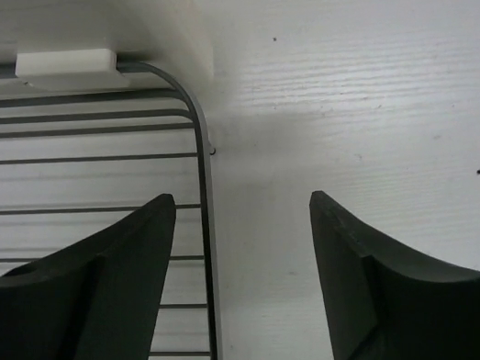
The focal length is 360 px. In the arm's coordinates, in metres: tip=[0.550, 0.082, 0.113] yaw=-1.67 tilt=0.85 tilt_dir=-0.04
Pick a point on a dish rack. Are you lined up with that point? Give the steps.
Dish rack: at (56, 164)
Spot straight below the gripper: (256, 181)
Offset right in the picture: about -0.131 m
Offset up in the picture: about 0.011 m
Picture right, in the arm's axes = (cos(yaw), sin(yaw)) = (cos(-1.67), sin(-1.67)) = (-0.099, -0.995)
Picture up, in the arm's axes = (-sin(yaw), cos(yaw)) = (0.995, -0.099)
Move = offset right * picture right + offset up * picture up = -0.131 * (-0.099, -0.995) + 0.011 * (0.995, -0.099) = (0.024, 0.129) m
New position = tip + move = (0.550, 0.082) + (0.024, 0.129) = (0.574, 0.211) m
Distance to move = sqrt(0.024^2 + 0.129^2) = 0.131 m
Lined up (within 0.02 m)? 0.131 >= 0.02, so no
